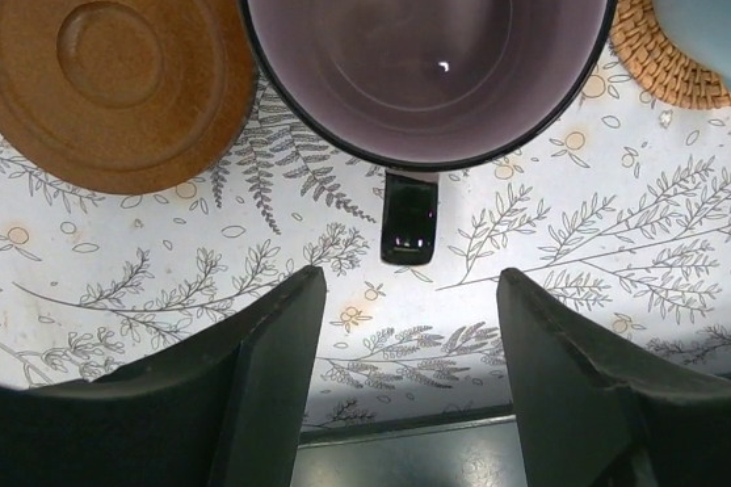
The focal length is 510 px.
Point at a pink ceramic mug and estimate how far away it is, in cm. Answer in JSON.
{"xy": [428, 26], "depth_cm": 19.9}
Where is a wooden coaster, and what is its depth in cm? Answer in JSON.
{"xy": [125, 59], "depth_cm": 19.9}
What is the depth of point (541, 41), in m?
0.152
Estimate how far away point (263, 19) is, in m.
0.118
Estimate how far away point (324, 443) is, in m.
0.247
